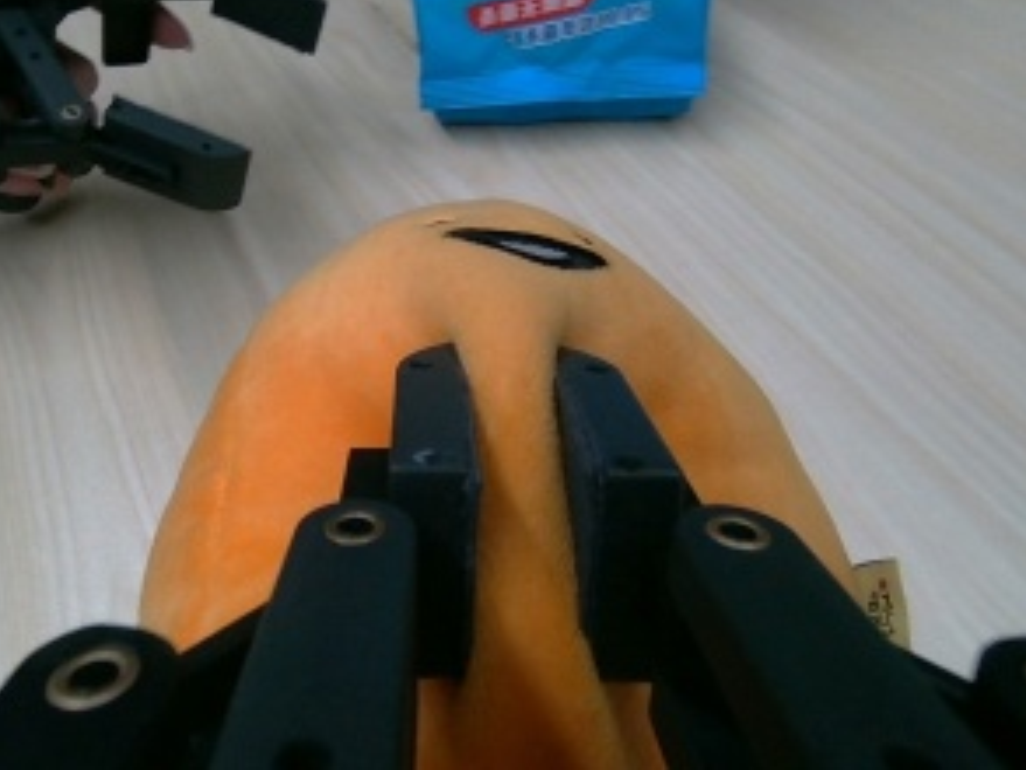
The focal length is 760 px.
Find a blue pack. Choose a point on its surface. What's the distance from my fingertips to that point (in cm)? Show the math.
Where the fingertips would meet: at (487, 394), depth ≈ 11.2 cm
Blue pack: at (565, 12), depth ≈ 27.8 cm
Ahead = object depth - fingertip depth = 27.8 - 11.2 = 16.6 cm
Right of the fingertips ≈ 4.2 cm
Down from the fingertips ≈ -13.0 cm
Total distance = sqrt(ahead^2 + right^2 + down^2) = sqrt(16.6^2 + 4.2^2 + (-13.0)^2) = 21.5 cm
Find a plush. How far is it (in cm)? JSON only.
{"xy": [309, 411], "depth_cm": 11.8}
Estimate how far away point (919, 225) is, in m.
0.259
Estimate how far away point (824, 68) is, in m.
0.316
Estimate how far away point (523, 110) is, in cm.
30.1
